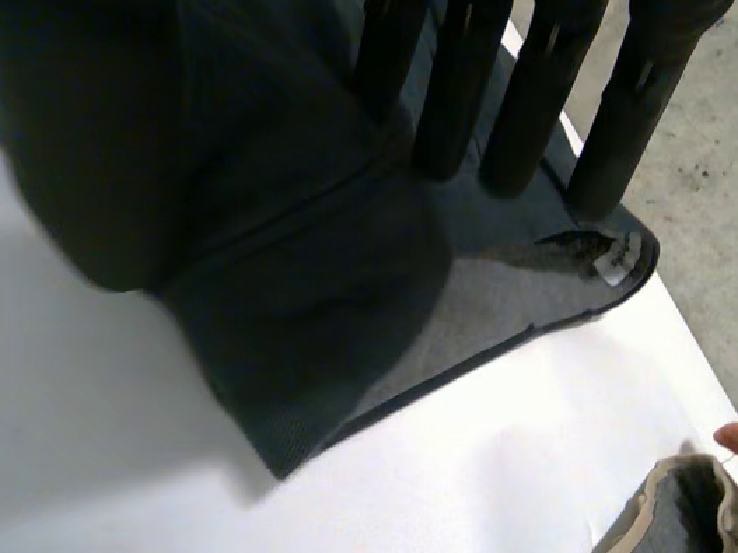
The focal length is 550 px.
Q: What distance separates the spot at (x=684, y=135) from the camera?
A: About 19.5 inches from the camera.
Q: When you look at this picture and think about how far things are from the camera, which would you say is nearer, the spot at (x=654, y=469) or the spot at (x=712, y=150)?
A: Should be the spot at (x=654, y=469).
Q: The spot at (x=713, y=91): how much farther than the spot at (x=490, y=436)?
A: by 12.0 inches
Q: what is distance of the spot at (x=405, y=429) to the camera
A: I'd estimate 5.8 inches.
